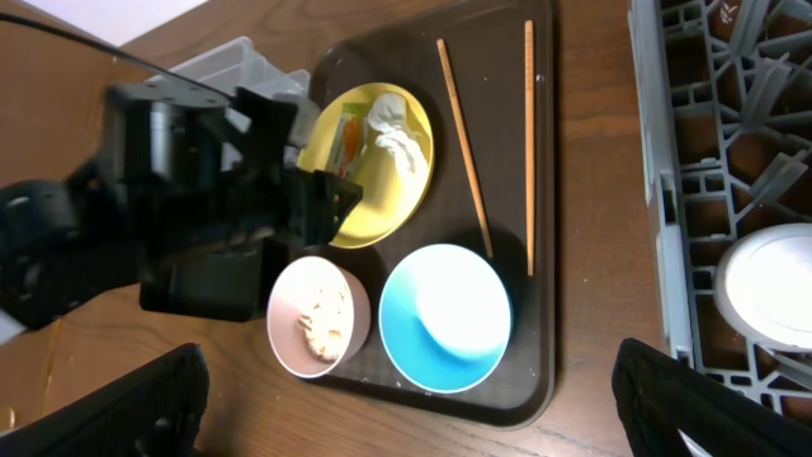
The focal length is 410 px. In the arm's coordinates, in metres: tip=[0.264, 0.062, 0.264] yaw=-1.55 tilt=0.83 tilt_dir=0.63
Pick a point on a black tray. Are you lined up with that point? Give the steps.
Black tray: at (390, 56)
Where the gripper would land, going straight down: (589, 336)
Offset right in the image ~ -0.183 m
Offset up in the image ~ 0.306 m
Image right, in the arm's axes = (cos(yaw), sin(yaw)) = (cos(-1.55), sin(-1.55)) = (0.021, -1.000)
Image up, in the arm's axes = (-sin(yaw), cos(yaw)) = (1.000, 0.021)
Move = offset right * image right + offset up * image up = -0.183 * (0.021, -1.000) + 0.306 * (1.000, 0.021) = (0.302, 0.189) m
Goal = tip + move = (0.264, 0.062) + (0.302, 0.189) = (0.566, 0.251) m
Distance to move = sqrt(0.302**2 + 0.189**2) = 0.356 m
Lined up (within 0.02 m)? 0.356 >= 0.02, so no
